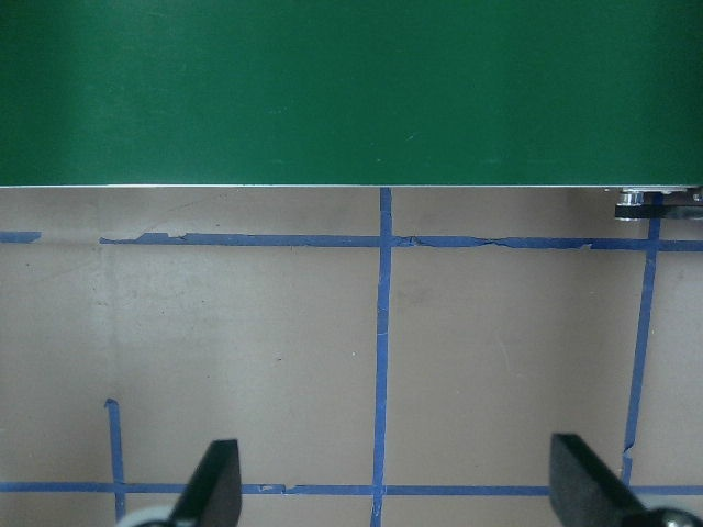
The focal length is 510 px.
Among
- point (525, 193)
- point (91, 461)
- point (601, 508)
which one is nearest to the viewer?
point (601, 508)

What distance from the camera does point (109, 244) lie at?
0.45 meters

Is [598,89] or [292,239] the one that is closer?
[598,89]

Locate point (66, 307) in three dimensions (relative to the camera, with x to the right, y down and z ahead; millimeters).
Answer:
(-257, 40, 456)

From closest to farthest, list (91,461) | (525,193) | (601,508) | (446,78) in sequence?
(601,508) < (446,78) < (525,193) < (91,461)

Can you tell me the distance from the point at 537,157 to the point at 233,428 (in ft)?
1.16

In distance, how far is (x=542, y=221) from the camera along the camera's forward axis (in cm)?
44.8

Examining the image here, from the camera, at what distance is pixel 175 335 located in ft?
1.51

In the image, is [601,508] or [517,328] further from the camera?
[517,328]

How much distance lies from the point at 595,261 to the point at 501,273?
0.09 m

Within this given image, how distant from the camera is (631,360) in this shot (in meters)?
0.47

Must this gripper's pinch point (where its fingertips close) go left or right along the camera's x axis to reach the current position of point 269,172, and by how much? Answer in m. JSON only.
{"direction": "left", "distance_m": 0.072}

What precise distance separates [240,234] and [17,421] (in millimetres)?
276

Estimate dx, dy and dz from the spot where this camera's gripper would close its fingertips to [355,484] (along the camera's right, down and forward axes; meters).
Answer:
(-0.010, 0.153, 0.325)

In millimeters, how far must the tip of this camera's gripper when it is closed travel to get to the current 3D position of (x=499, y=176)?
256

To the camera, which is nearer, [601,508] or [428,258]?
[601,508]

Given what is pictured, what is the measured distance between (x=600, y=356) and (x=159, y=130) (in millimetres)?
419

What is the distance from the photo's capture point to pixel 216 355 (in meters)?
0.46

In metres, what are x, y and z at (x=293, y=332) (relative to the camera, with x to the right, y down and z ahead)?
(-0.054, 0.062, 0.462)

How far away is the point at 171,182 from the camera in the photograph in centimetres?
36.6

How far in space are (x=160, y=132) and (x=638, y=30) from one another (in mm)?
345

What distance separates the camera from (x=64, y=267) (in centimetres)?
45.0

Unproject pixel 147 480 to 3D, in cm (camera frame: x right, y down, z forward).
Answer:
(-19.5, 20.5, 48.3)

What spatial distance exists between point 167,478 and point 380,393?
0.22 metres

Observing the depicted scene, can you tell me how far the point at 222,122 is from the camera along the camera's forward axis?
0.36 metres

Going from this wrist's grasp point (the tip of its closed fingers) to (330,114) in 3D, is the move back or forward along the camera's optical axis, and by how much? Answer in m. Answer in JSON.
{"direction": "forward", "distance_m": 0.202}

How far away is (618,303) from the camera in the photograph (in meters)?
0.46
